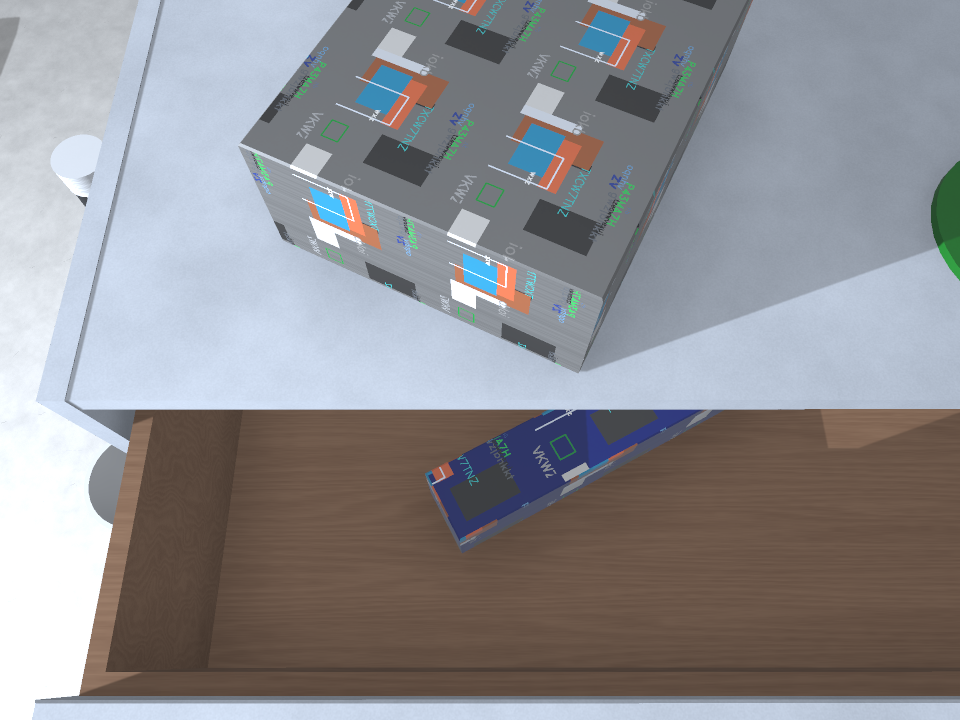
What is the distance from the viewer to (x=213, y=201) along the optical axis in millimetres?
294

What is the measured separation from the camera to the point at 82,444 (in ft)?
5.05

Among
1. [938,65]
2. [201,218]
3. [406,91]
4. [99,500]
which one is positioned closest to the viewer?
[406,91]

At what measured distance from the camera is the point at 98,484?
46.0 centimetres

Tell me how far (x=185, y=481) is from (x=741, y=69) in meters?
0.32

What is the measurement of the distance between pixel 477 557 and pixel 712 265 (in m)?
0.20

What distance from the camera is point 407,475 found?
1.292 ft

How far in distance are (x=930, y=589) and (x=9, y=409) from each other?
175.6cm

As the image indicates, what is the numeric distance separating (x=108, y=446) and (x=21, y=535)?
1269 millimetres

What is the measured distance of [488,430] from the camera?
40.4 cm

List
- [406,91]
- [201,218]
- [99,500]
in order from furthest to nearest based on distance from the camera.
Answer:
1. [99,500]
2. [201,218]
3. [406,91]

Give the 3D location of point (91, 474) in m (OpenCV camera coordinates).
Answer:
(-0.248, 0.073, 0.452)

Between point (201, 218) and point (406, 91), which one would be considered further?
point (201, 218)

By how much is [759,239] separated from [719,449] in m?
0.15

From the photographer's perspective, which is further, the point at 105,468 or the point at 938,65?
the point at 105,468

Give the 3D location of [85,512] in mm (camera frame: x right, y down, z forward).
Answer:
(-827, 320, 1483)

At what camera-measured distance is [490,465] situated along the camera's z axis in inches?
13.79

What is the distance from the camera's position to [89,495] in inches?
17.56

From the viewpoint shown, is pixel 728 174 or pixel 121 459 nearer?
pixel 728 174

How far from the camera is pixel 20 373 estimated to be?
63.17 inches

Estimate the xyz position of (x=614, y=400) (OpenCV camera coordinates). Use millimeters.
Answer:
(49, 15, 260)

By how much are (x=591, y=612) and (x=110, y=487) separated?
32.8 centimetres

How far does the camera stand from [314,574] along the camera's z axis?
1.225ft
